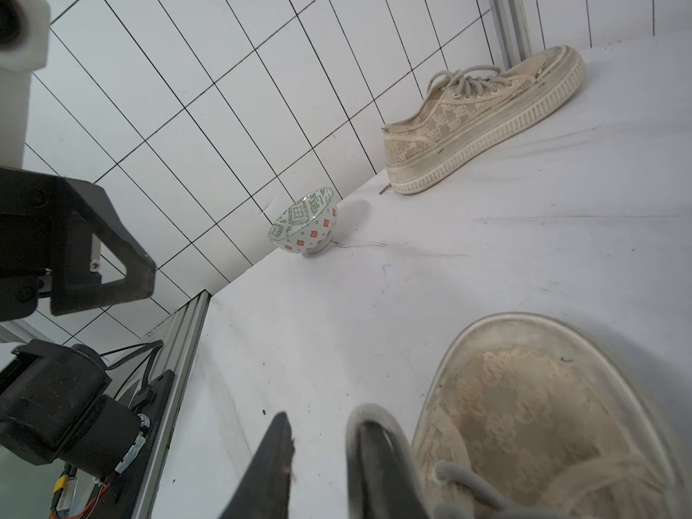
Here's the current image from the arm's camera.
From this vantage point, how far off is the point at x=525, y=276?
about 0.231 m
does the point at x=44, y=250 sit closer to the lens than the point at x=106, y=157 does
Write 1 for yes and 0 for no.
1
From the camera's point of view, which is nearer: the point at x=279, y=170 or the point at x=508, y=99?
the point at x=508, y=99
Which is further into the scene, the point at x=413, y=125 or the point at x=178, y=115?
the point at x=178, y=115
